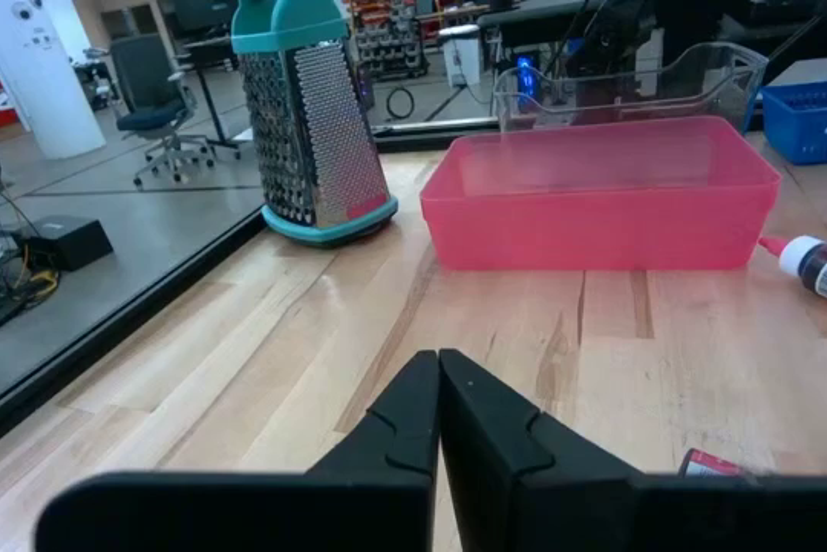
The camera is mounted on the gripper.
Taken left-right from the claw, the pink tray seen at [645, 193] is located 16.4 centimetres to the right.
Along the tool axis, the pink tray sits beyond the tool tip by 24.6 centimetres.
